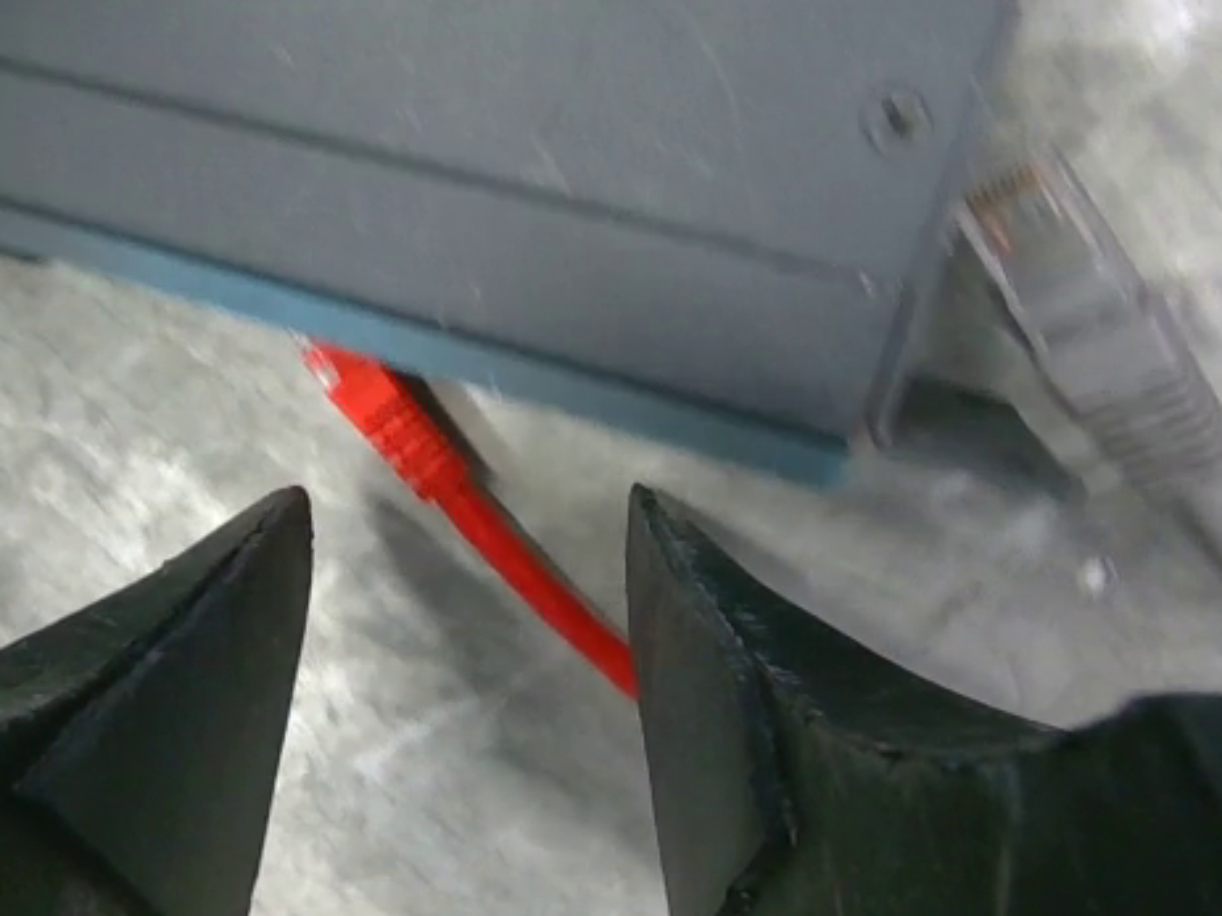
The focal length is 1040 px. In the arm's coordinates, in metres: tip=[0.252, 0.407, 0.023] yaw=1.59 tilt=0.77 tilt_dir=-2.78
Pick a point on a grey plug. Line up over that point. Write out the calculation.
Grey plug: pixel (1075, 302)
Going straight down, the gripper lands at: (477, 505)
Gap right in the image ≈ 0.078 m
Gap up in the image ≈ 0.033 m
Image right, in the arm's axes = (cos(yaw), sin(yaw)) = (cos(1.59), sin(1.59)) = (-0.019, 1.000)
Image up, in the arm's axes = (-sin(yaw), cos(yaw)) = (-1.000, -0.019)
Move = gap right × image right + gap up × image up = 0.078 × (-0.019, 1.000) + 0.033 × (-1.000, -0.019) = (-0.034, 0.077) m
New position = tip + move = (0.252, 0.407) + (-0.034, 0.077) = (0.218, 0.484) m
Length of the move = √((-0.034)² + 0.077²) = 0.084 m
Lined up to begin with (within 0.02 m)? 0.084 ≥ 0.02, so no
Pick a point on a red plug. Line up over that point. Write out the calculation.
Red plug: pixel (386, 413)
Going straight down, the gripper lands at: (477, 505)
Gap right in the image ≈ -0.013 m
Gap up in the image ≈ 0.014 m
Image right, in the arm's axes = (cos(yaw), sin(yaw)) = (cos(1.59), sin(1.59)) = (-0.019, 1.000)
Image up, in the arm's axes = (-sin(yaw), cos(yaw)) = (-1.000, -0.019)
Move = gap right × image right + gap up × image up = -0.013 × (-0.019, 1.000) + 0.014 × (-1.000, -0.019) = (-0.014, -0.013) m
New position = tip + move = (0.252, 0.407) + (-0.014, -0.013) = (0.238, 0.394) m
Length of the move = √((-0.014)² + (-0.013)²) = 0.019 m
Lined up to begin with (within 0.02 m)? 0.019 < 0.02, so yes
